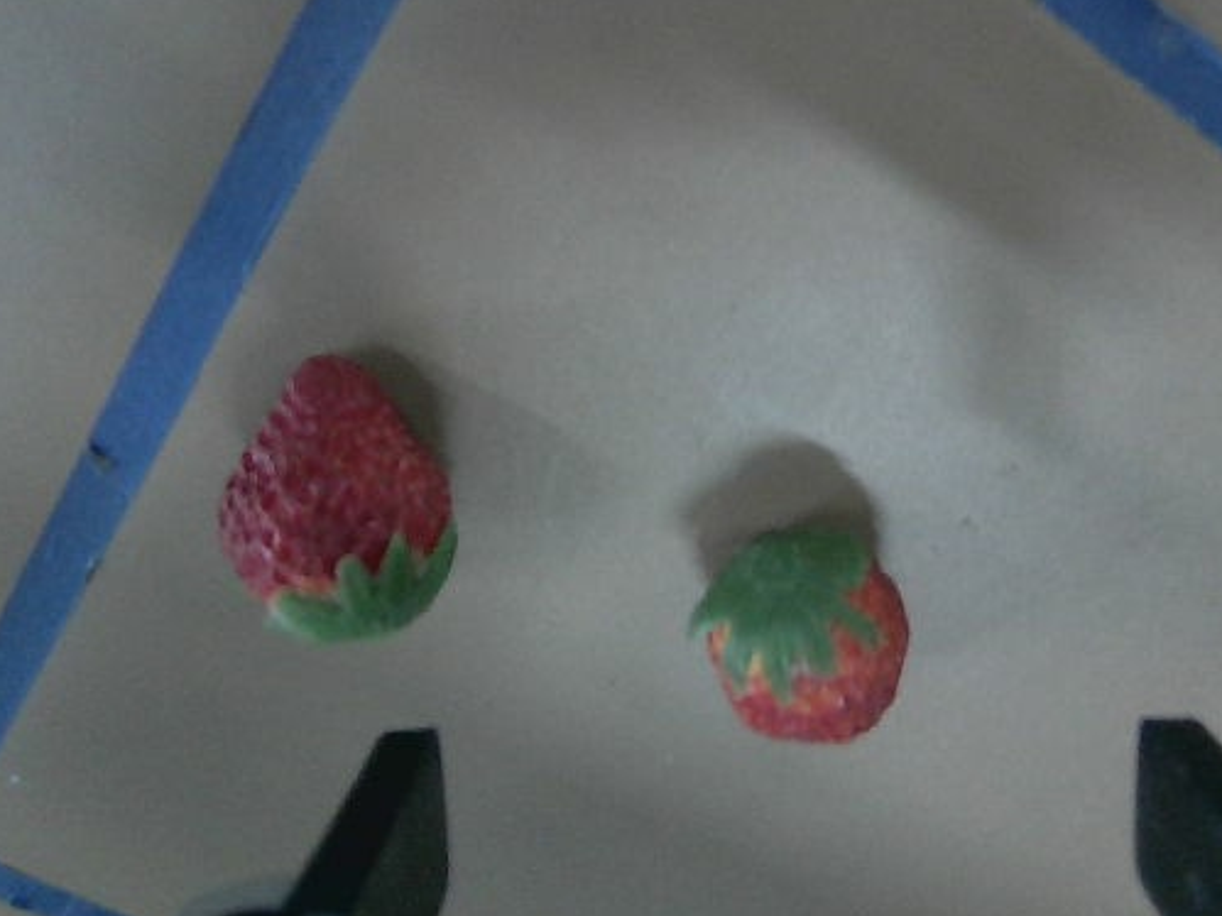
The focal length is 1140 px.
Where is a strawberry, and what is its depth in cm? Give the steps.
Location: (336, 527)
Endpoints: (265, 422), (412, 618)
Size in pixels = sqrt((412 - 265)**2 + (618 - 422)**2) = 245 px
Real size ~ 3.4 cm
Distance = focal length * real size / size in pixels = 1140 * 3.4 / 245 = 15.8 cm
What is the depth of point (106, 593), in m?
0.19
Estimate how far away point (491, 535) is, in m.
0.18
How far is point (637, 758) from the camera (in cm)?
20.0
